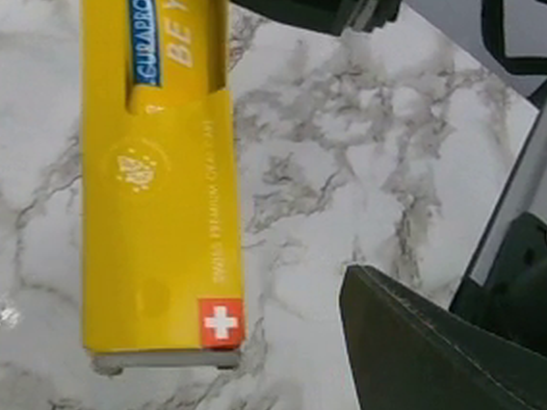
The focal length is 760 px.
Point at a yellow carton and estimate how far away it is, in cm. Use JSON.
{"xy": [162, 230], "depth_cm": 16.6}
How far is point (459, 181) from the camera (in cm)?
51.1
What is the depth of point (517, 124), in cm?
59.1
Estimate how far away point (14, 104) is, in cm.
38.8
